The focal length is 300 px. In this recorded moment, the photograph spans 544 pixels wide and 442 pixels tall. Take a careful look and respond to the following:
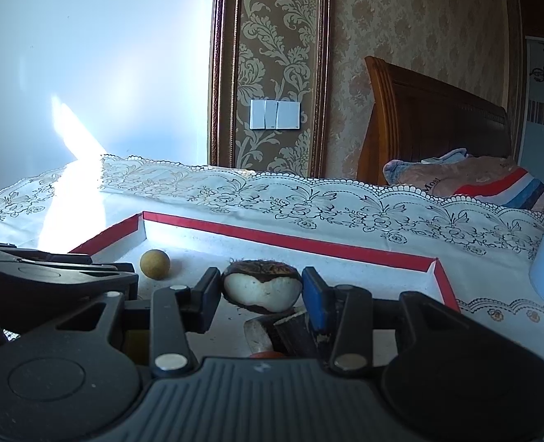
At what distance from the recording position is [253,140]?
909mm

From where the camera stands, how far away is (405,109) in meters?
1.11

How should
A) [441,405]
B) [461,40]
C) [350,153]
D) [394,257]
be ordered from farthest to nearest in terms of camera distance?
[461,40], [350,153], [394,257], [441,405]

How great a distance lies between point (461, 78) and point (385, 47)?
77.0cm

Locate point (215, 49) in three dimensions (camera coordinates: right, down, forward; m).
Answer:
(-0.153, -0.467, 0.734)

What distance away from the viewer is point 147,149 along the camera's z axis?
0.83 metres

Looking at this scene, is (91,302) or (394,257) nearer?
(91,302)

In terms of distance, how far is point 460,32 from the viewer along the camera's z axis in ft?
4.38

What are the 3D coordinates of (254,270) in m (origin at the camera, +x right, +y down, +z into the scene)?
(-0.007, 0.021, 0.132)

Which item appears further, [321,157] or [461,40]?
[461,40]

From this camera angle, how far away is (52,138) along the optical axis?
2.254ft

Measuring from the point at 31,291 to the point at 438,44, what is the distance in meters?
1.81

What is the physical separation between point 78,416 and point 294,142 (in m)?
1.00

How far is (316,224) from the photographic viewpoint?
40.2 cm

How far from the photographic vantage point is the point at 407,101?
43.93 inches

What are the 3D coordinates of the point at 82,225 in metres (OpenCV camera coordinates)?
(-0.249, 0.009, 0.351)

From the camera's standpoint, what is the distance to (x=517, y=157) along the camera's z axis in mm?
2412

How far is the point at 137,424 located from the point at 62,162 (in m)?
0.92

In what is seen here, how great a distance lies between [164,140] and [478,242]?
0.81 m

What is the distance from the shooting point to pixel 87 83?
0.68 meters

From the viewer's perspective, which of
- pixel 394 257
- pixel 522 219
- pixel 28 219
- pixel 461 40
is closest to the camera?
pixel 394 257

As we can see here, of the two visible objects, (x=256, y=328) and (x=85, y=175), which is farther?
(x=85, y=175)

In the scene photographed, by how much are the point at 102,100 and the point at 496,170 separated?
5.646ft
